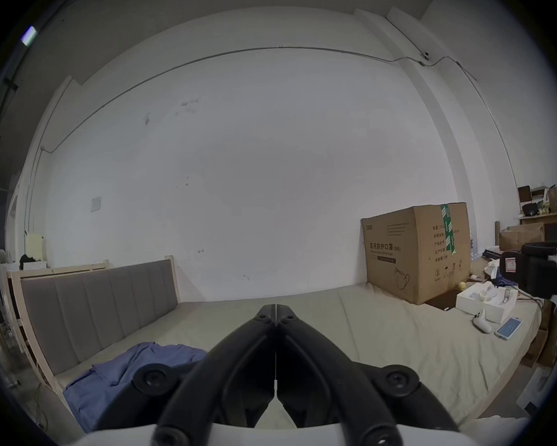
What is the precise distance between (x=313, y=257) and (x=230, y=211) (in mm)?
708

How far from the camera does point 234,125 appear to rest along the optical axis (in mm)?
1372

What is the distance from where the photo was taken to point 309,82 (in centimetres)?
144.7

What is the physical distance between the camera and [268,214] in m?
1.301

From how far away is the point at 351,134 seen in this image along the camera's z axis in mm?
1385

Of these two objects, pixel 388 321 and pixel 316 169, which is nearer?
pixel 388 321

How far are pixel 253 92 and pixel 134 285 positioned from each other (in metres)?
1.836

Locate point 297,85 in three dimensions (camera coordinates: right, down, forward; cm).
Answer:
(18.8, -138.2, 143.8)

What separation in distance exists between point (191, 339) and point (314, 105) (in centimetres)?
195.4

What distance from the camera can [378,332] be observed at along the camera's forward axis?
52.7 cm

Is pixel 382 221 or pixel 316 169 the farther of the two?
pixel 316 169

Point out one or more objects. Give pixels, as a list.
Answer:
- shirt [119,375]

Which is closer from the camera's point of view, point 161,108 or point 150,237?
point 150,237

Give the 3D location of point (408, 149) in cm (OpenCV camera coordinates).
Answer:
(131.8, -75.5, 139.2)

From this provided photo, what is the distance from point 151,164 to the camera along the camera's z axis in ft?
4.330

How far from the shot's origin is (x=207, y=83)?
1.426m

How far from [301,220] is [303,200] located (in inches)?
5.91

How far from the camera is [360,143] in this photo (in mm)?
1377
